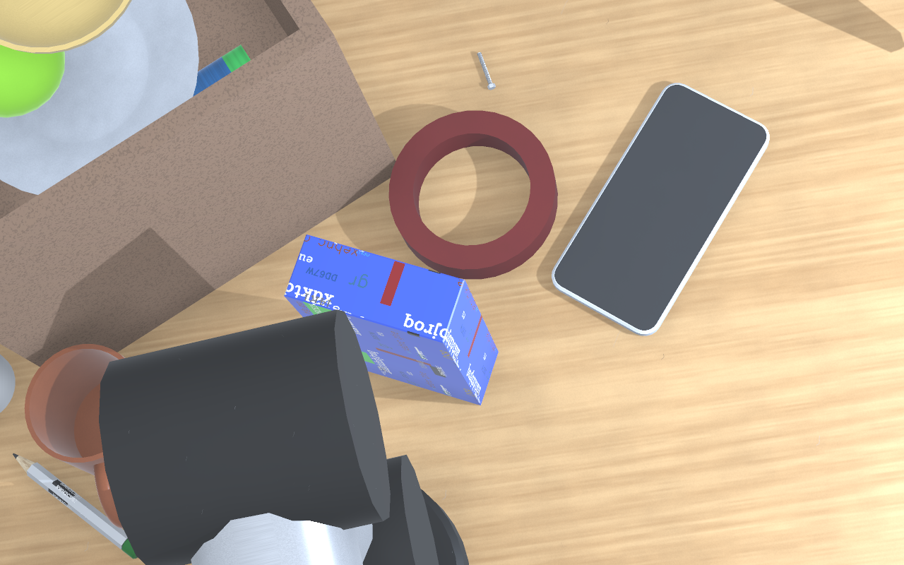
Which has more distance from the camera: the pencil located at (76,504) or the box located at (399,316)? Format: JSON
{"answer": "pencil"}

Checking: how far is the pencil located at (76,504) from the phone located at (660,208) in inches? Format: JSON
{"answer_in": 16.5}

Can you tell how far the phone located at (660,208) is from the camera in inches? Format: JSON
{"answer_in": 40.9}

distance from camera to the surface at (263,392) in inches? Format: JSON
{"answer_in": 29.3}

